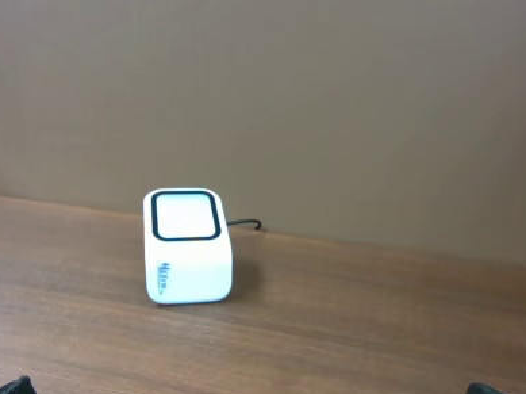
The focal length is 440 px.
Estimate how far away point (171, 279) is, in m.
0.45
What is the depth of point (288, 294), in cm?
48.9
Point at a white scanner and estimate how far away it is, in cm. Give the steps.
Pixel: (188, 245)
Endpoints: (144, 247), (231, 244)
Size in the image = sqrt((231 - 144)^2 + (247 - 244)^2) = 87 px
True size: about 8.8 cm
Depth = focal length * true size / size in the image = 440 * 8.8 / 87 = 44.5 cm
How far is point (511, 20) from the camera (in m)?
0.48
